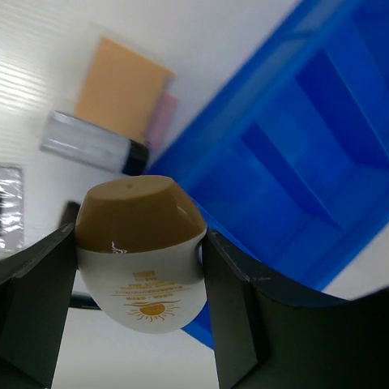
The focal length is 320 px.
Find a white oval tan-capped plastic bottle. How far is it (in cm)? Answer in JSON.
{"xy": [139, 235], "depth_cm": 12.1}
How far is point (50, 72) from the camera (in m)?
0.265
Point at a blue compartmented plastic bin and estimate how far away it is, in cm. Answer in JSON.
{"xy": [313, 163], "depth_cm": 36.2}
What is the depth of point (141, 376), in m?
0.400
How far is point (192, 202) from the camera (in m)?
0.133
